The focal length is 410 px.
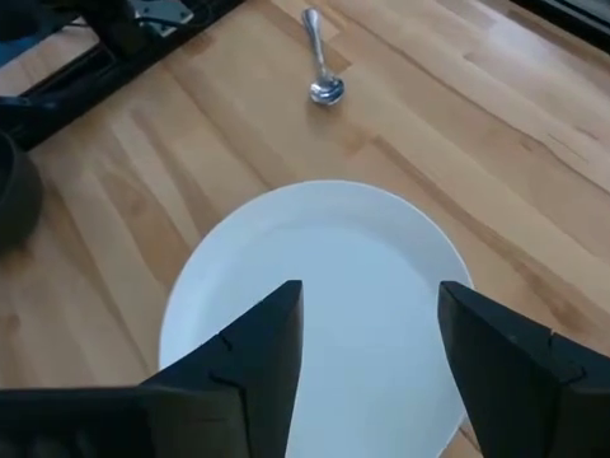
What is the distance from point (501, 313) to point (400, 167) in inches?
13.30

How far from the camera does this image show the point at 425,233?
13.71 inches

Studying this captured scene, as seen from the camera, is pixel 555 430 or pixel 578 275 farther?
pixel 578 275

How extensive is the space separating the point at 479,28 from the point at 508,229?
0.836ft

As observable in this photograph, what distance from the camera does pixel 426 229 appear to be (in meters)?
0.348

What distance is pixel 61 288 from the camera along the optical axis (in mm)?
450

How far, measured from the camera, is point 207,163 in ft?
1.549

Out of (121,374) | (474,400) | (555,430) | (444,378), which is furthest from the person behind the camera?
(121,374)

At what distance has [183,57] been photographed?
562 millimetres

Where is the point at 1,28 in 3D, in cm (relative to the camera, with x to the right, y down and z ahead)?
(-23.7, -15.7, 34.6)

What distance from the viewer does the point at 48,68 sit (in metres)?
0.612

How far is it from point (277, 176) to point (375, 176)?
0.103 m

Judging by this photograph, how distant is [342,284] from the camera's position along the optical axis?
36.9 cm

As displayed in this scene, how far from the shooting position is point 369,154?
0.422m

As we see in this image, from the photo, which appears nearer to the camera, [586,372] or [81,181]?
[586,372]

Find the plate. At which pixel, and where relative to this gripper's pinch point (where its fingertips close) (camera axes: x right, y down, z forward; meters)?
[318,293], offset (-0.008, 0.039, 0.264)

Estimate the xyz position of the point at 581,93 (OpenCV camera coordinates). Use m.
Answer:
(0.276, -0.135, 0.389)

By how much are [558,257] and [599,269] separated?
3.2cm
